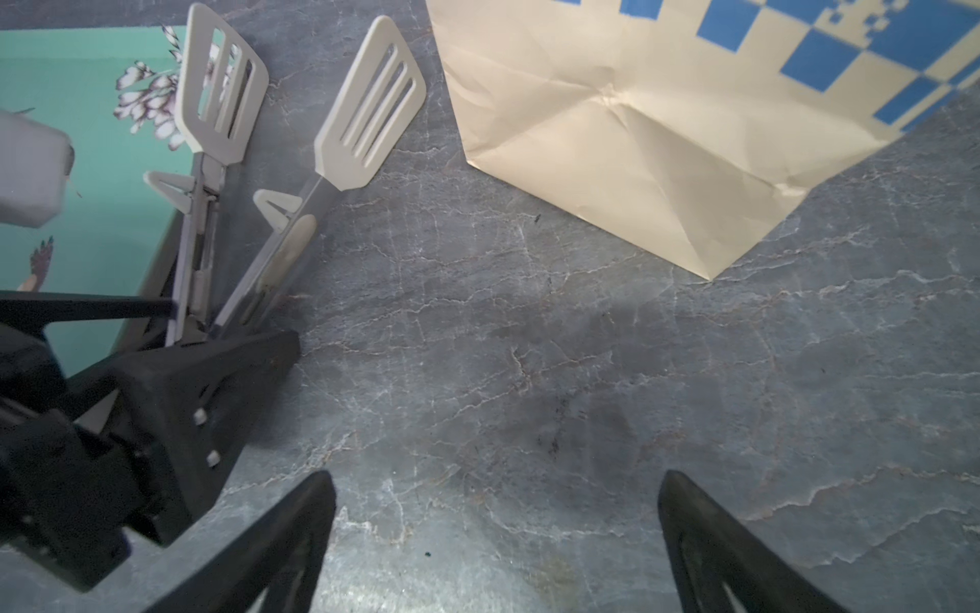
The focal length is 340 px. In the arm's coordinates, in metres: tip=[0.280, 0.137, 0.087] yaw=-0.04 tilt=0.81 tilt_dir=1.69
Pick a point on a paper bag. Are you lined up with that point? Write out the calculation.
Paper bag: at (668, 116)
Spot straight below the gripper: (517, 462)
Error right in the picture ≈ 0.061 m
Error up in the picture ≈ 0.109 m
Picture right, in the arm's axes = (cos(yaw), sin(yaw)) = (cos(-0.04), sin(-0.04)) = (0.999, -0.040)
Picture up, in the arm's axes = (-sin(yaw), cos(yaw)) = (0.040, 0.999)
Move = error right × picture right + error up × picture up = 0.061 × (0.999, -0.040) + 0.109 × (0.040, 0.999) = (0.065, 0.106) m
Target = tip + move = (0.280, 0.137) + (0.065, 0.106) = (0.345, 0.243) m
Distance to move = √(0.065² + 0.106²) = 0.124 m
Lined up (within 0.02 m)? 0.124 ≥ 0.02, so no
